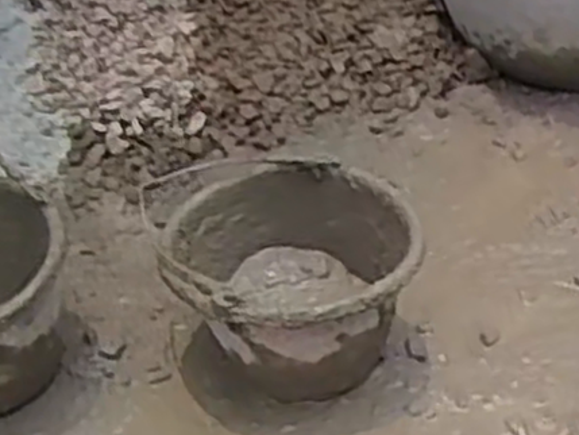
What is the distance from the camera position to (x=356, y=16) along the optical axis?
161.4cm

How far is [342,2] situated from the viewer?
164.7cm

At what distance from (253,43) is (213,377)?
1.966ft

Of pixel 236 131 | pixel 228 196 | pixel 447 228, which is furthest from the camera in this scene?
pixel 236 131

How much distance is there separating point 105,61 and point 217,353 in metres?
0.513

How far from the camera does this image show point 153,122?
1411mm

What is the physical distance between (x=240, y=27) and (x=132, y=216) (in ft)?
1.248

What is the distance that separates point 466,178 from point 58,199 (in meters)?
0.532

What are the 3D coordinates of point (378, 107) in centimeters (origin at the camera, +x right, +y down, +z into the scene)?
(12.6, -15.5, 148.1)

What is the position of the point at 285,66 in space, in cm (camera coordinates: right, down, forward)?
(-0.6, -21.6, 151.2)

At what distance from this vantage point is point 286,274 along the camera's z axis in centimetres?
113.9

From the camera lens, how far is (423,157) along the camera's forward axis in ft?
4.719

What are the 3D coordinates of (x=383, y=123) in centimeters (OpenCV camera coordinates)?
(13.2, -13.1, 146.7)

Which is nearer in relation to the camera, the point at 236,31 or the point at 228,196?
the point at 228,196

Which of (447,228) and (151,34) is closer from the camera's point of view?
(447,228)

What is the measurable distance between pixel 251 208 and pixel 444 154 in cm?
43.2

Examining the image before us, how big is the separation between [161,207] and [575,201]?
0.530 metres

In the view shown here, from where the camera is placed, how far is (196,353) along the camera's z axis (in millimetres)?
1136

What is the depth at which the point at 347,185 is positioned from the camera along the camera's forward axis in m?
1.080

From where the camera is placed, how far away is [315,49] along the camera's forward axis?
155.8cm

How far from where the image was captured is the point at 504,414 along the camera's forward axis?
3.448ft

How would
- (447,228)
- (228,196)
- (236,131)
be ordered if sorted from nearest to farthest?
(228,196) < (447,228) < (236,131)

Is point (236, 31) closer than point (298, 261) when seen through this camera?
No
